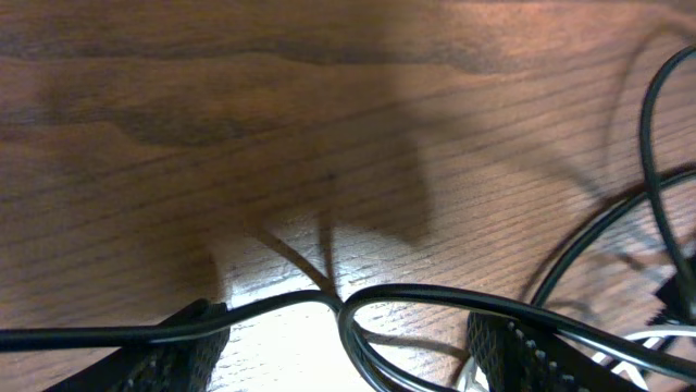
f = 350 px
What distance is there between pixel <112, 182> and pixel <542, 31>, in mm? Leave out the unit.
132
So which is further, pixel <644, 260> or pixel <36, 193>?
pixel <644, 260>
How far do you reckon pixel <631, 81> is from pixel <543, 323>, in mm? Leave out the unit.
100
